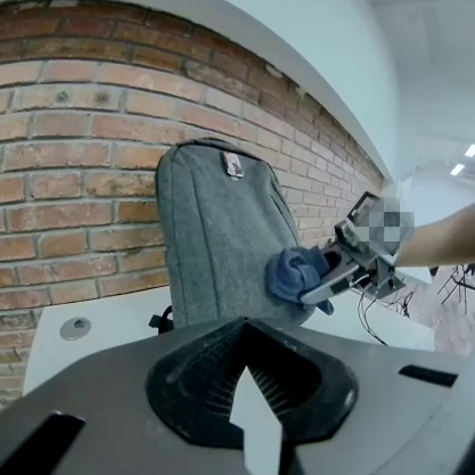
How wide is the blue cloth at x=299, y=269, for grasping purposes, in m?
The width across the blue cloth at x=299, y=269 works out to 0.07 metres.

